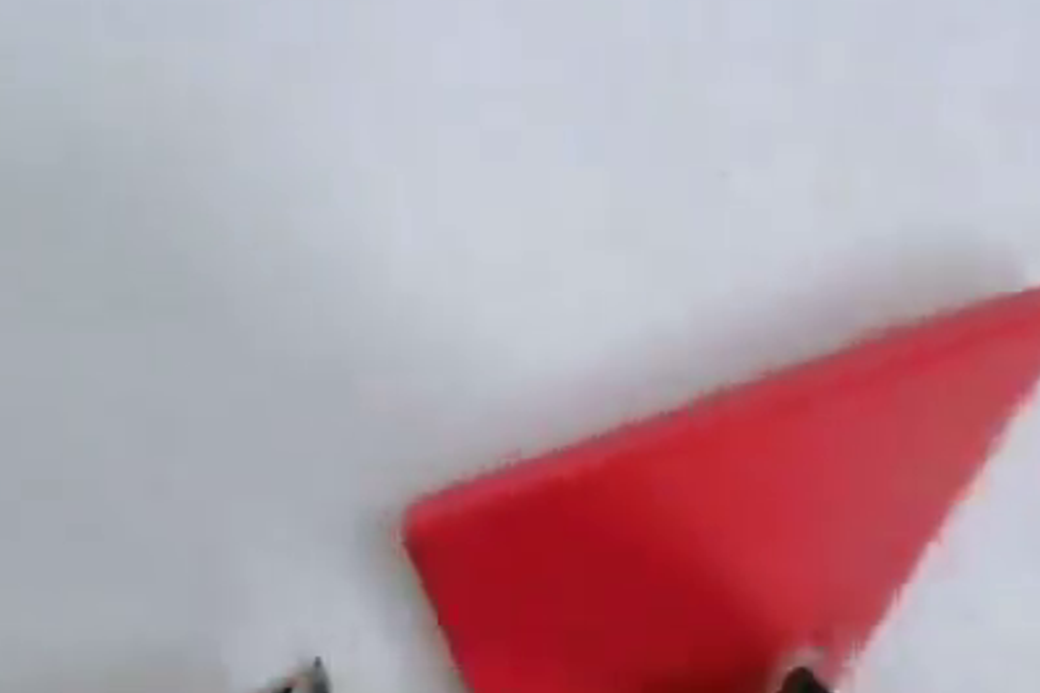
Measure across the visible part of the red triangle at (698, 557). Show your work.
Physical span ≈ 4.1 cm
Edges: (545, 457), (848, 655)
Apparent span = √((848 − 545)² + (655 − 457)²) = 362 px
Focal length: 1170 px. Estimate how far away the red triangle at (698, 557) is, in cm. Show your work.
Depth = focal length × physical span ÷ apparent span = 1170 × 4.1 ÷ 362 = 13.3 cm
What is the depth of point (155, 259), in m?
0.124
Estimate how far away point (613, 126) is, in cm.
11.8
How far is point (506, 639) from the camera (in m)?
0.127
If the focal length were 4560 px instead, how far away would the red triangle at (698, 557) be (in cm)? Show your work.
Depth = focal length × physical span ÷ apparent span = 4560 × 4.1 ÷ 362 = 51.6 cm
